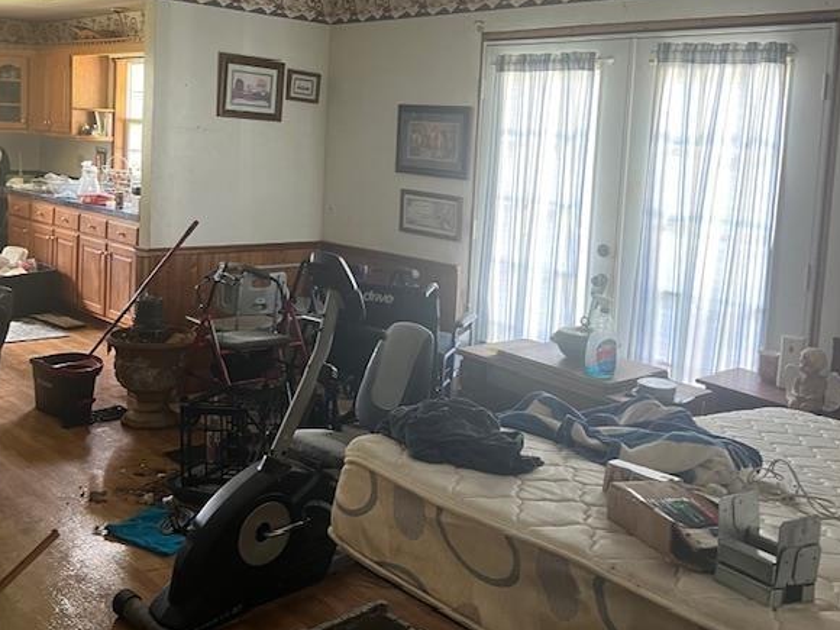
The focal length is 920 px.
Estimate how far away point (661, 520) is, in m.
1.88
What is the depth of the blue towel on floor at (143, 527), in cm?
342.6
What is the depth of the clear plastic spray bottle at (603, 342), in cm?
378.5
